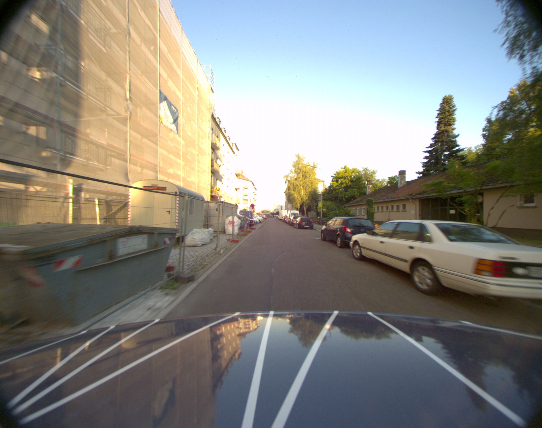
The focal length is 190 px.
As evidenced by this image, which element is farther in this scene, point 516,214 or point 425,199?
point 425,199

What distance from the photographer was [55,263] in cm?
224

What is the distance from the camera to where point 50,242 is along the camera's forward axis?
296 centimetres

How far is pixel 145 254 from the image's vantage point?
3.85 metres

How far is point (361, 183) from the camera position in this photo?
4359 centimetres

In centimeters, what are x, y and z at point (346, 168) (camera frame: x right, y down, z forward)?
(1731, -1119, 4439)

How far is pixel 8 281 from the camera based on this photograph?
2015 mm

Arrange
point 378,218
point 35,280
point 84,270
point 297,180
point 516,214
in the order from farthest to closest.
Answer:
point 297,180 > point 378,218 > point 516,214 > point 84,270 > point 35,280

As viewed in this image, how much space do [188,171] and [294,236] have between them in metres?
13.1

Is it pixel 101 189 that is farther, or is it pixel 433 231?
pixel 101 189

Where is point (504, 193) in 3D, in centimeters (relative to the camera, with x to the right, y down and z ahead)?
(1513, -147, 1239)

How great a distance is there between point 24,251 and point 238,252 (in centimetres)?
638

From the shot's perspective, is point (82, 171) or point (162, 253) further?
point (82, 171)

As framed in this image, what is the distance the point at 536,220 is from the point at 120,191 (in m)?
23.7

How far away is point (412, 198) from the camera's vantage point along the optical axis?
1984 cm

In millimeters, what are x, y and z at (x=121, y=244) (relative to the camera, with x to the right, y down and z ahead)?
(-2499, 474, 3153)

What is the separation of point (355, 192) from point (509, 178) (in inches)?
1268

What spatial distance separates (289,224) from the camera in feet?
107

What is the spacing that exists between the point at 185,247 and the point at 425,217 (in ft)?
73.9

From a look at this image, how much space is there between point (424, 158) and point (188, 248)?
137 ft

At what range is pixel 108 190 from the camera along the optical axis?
1001 cm

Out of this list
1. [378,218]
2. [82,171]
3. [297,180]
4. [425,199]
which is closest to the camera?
[82,171]

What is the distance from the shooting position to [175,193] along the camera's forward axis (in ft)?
27.2
